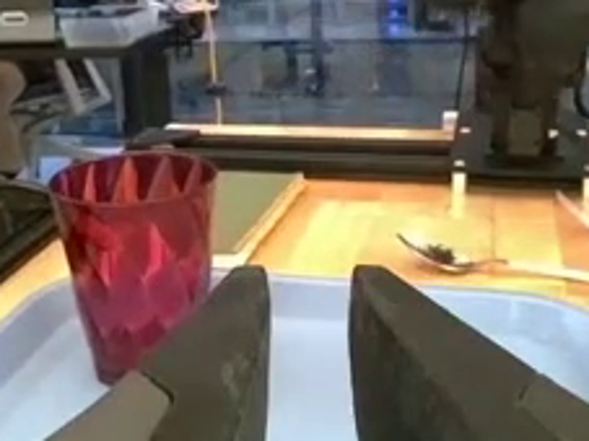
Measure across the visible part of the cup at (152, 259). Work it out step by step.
Physical size ≈ 7.5 cm
Edges: (73, 279), (209, 245)
Size in pixels = √((209 − 73)² + (279 − 245)²) = 140 px
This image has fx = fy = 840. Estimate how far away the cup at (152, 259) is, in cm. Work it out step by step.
Depth = focal length × physical size ÷ size in pixels = 840 × 7.5 ÷ 140 = 45.0 cm
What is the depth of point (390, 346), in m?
0.085
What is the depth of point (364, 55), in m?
3.499
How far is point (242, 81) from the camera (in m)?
3.592
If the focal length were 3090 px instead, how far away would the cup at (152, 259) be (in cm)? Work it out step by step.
Depth = focal length × physical size ÷ size in pixels = 3090 × 7.5 ÷ 140 = 165.5 cm
